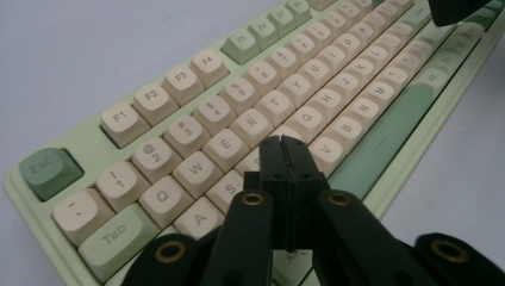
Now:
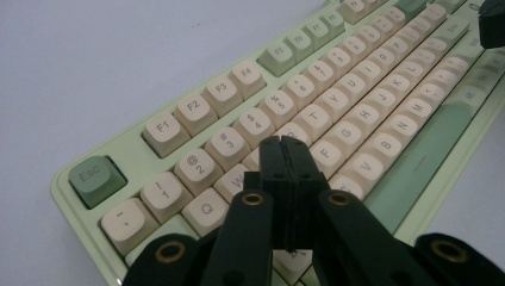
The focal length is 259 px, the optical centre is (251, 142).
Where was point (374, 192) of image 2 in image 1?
[334, 174]
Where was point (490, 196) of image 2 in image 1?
[453, 175]
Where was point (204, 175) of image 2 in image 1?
[160, 163]
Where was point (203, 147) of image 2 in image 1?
[162, 136]
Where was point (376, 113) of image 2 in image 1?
[338, 97]
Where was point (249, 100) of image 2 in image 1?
[211, 89]
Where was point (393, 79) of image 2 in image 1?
[357, 63]
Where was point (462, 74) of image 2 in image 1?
[427, 57]
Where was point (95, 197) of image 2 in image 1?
[49, 189]
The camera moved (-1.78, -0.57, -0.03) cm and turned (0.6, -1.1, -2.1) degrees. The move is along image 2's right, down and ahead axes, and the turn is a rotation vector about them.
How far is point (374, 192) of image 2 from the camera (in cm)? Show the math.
Same point in image 1: (334, 174)
Lens distortion: small
With the camera's turn undone = (334, 174) rotated by (-0.6, 1.1, 2.1) degrees = (338, 180)
Shift in x = 338 − 374 = -36 px
Pixels from centre = 338 − 251 = 87 px
Depth = (focal length × move right − pixels from centre × move ahead) ÷ shift = (259 × (-1.78) − 87 × (-0.03)) ÷ (-36) = (-461.02 − (-2.61)) ÷ (-36) = -458.41 ÷ (-36) = 12.7 cm
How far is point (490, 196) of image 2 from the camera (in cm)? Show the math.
Same point in image 1: (453, 175)
Lens distortion: small
With the camera's turn undone = (453, 175) rotated by (-0.6, 1.1, 2.1) degrees = (460, 186)
Shift in x = 460 − 490 = -30 px
Pixels from centre = 460 − 251 = 209 px
Depth = (focal length × move right − pixels from centre × move ahead) ÷ shift = (259 × (-1.78) − 209 × (-0.03)) ÷ (-30) = (-461.02 − (-6.27)) ÷ (-30) = -454.75 ÷ (-30) = 15.2 cm
